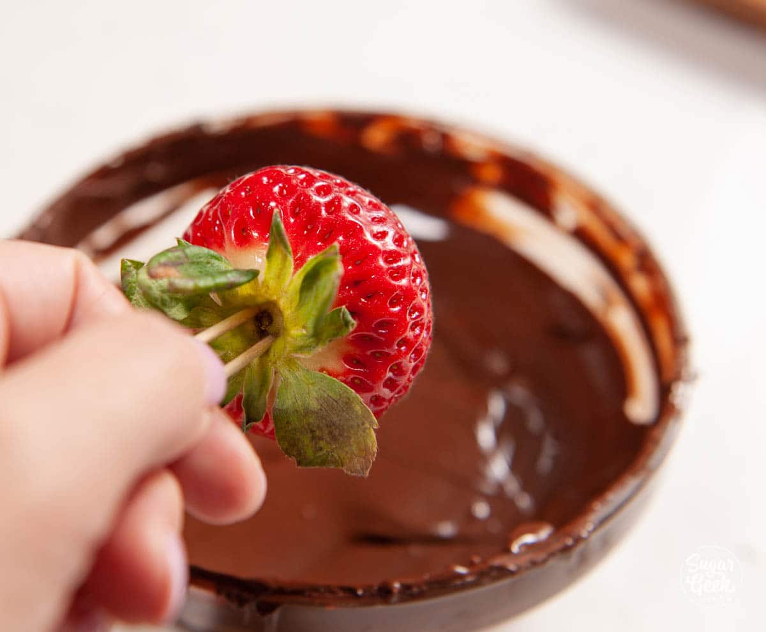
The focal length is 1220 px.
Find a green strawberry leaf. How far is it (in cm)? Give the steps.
Pixel: (190, 273)
Endpoints: (138, 275), (257, 271)
Size in pixels = √((257 - 138)² + (275 - 271)²) = 119 px
True size ≈ 2.1 cm
Depth = focal length · true size / size in pixels = 1220 · 2.1 / 119 = 21.5 cm
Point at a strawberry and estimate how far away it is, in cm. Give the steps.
Pixel: (302, 307)
Endpoints: (223, 190), (375, 449)
Size in pixels = √((375 - 223)² + (449 - 190)²) = 300 px
True size ≈ 5.7 cm
Depth = focal length · true size / size in pixels = 1220 · 5.7 / 300 = 23.2 cm
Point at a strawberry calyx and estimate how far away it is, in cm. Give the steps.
Pixel: (291, 331)
Endpoints: (180, 239), (374, 458)
Size in pixels = √((374 - 180)² + (458 - 239)²) = 293 px
True size ≈ 5.3 cm
Depth = focal length · true size / size in pixels = 1220 · 5.3 / 293 = 22.1 cm
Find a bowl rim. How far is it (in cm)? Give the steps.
Pixel: (669, 366)
Endpoints: (301, 108), (609, 517)
Size in pixels = √((609 - 301)² + (517 - 108)²) = 512 px
True size ≈ 11.8 cm
Depth = focal length · true size / size in pixels = 1220 · 11.8 / 512 = 28.1 cm
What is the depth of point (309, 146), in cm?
34.0
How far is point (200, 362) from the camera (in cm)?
18.6
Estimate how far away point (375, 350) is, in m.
0.235
